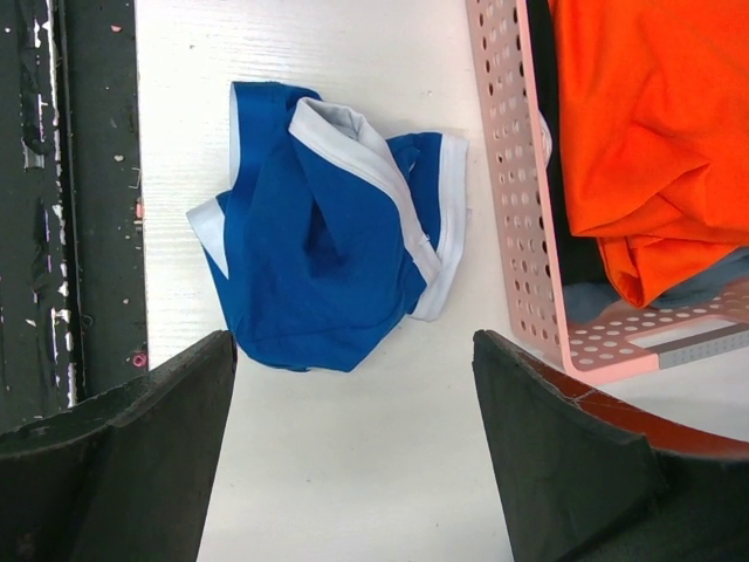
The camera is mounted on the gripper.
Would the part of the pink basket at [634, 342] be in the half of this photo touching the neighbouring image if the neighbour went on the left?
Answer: no
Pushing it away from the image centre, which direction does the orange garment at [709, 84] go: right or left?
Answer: right
